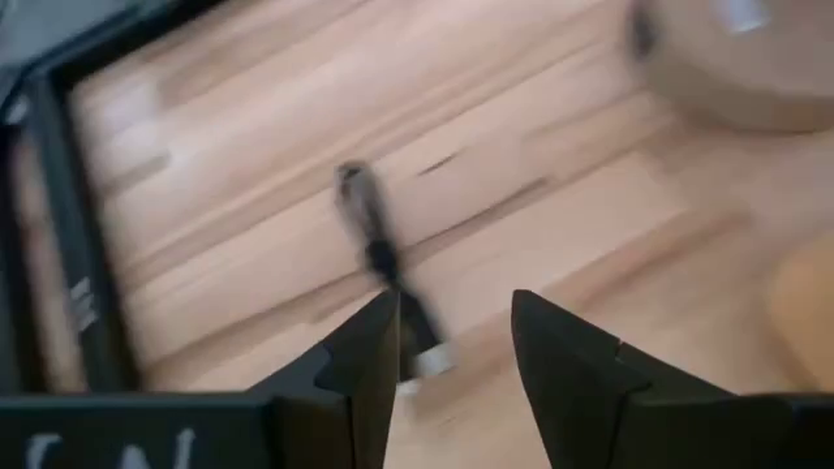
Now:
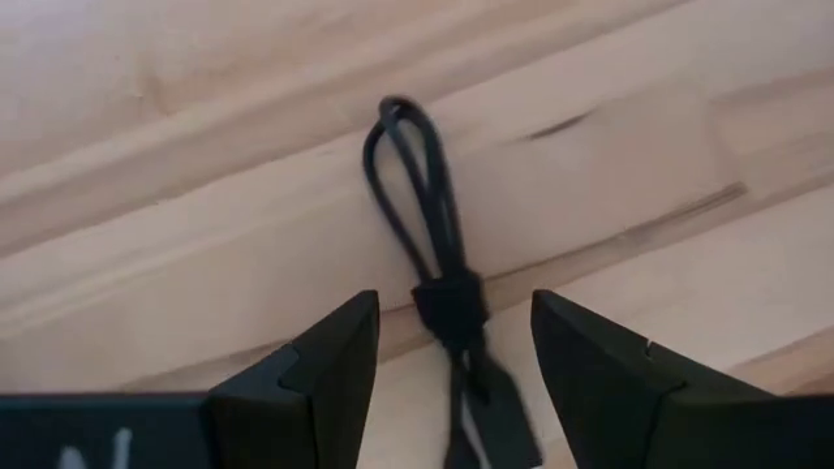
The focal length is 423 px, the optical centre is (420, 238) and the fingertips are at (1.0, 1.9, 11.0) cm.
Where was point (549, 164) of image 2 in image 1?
[436, 184]
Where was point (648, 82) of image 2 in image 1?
[485, 134]
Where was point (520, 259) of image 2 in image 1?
[427, 233]
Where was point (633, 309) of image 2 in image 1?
[492, 255]
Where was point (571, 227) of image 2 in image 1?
[453, 213]
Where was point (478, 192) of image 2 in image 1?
[401, 202]
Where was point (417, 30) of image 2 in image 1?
[367, 129]
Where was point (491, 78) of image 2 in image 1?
[404, 145]
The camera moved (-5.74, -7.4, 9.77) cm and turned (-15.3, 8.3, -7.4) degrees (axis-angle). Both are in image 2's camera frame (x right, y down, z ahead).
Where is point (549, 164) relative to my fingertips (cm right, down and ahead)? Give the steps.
Match in image 1: (436, 184)
Lens distortion: small
Without the rotation = (436, 184) rotated by (15.3, -8.3, 7.4) degrees = (388, 60)
Disparity in x = 388 - 549 = -161 px
Pixels from centre = 388 - 420 = -32 px
Depth = (focal length * move right - pixels from centre * move ahead) / disparity = (423 * (-5.74) - (-32) * 9.77) / (-161) = (-2428.02 - (-312.64)) / (-161) = -2115.38 / (-161) = 13.1 cm
Right of the camera = (x - centre x) * depth / focal length = (549 - 420) * 13.1 / 423 = 4.0 cm
Down from the camera = (y - centre y) * depth / focal length = (164 - 238) * 13.1 / 423 = -2.3 cm
From the fingertips = (right, down, depth) - fingertips = (4.0, -2.3, 13.1) - (1.0, 1.9, 11.0) = (3.0, -4.2, 2.1) cm
Between the fingers? no
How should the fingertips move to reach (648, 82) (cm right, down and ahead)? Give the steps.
Match in image 1: (485, 134)
Lens distortion: small
Without the rotation = (485, 134) rotated by (15.3, -8.3, 7.4) degrees = (448, 12)
Disparity in x = 448 - 648 = -200 px
Pixels from centre = 448 - 420 = 28 px
Depth = (focal length * move right - pixels from centre * move ahead) / disparity = (423 * (-5.74) - 28 * 9.77) / (-200) = (-2428.02 - 273.56) / (-200) = -2701.58 / (-200) = 13.5 cm
Right of the camera = (x - centre x) * depth / focal length = (648 - 420) * 13.5 / 423 = 7.3 cm
Down from the camera = (y - centre y) * depth / focal length = (82 - 238) * 13.5 / 423 = -5.0 cm
From the fingertips = (right, down, depth) - fingertips = (7.3, -5.0, 13.5) - (1.0, 1.9, 11.0) = (6.3, -6.9, 2.5) cm
Between the fingers? no
